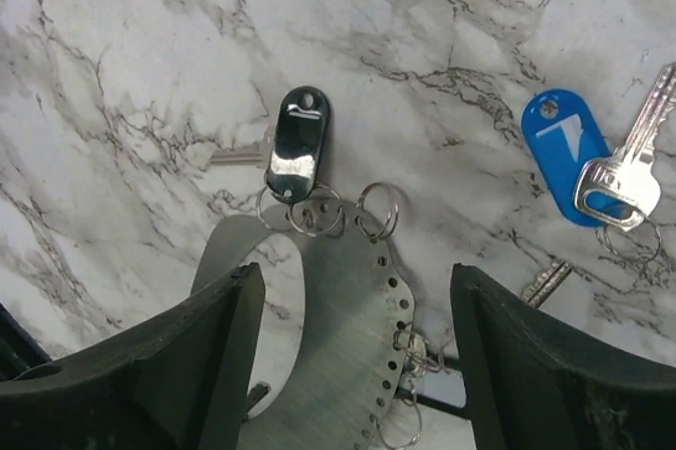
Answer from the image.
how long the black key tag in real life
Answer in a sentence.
My estimate is 49 millimetres.
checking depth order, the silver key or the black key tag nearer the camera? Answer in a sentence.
The silver key is closer.
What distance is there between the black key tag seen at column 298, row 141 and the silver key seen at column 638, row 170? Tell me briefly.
Close to 125 millimetres.
